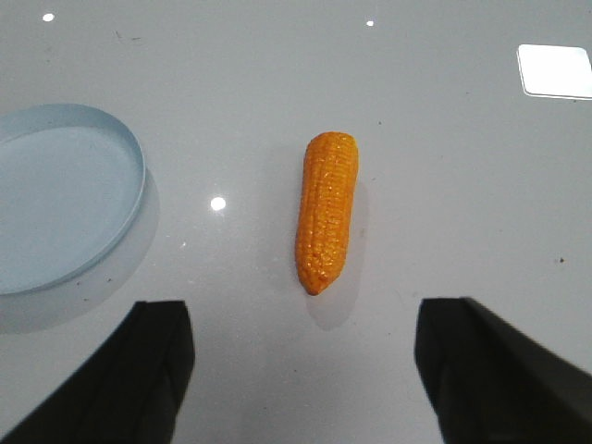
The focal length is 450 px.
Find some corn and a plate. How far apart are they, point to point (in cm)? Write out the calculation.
Corn: at (331, 153), depth ≈ 35.1 cm
Plate: at (72, 168), depth ≈ 40.6 cm
Gap in the image plane ≈ 22.5 cm
Depth gap = 40.6 − 35.1 = 5.5 cm
Straight-line distance = √(gap in the image plane² + depth gap²) = √(22.5² + 5.5²) = 23.2 cm
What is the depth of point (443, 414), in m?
0.092
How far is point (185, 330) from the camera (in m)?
0.106
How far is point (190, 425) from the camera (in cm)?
29.8
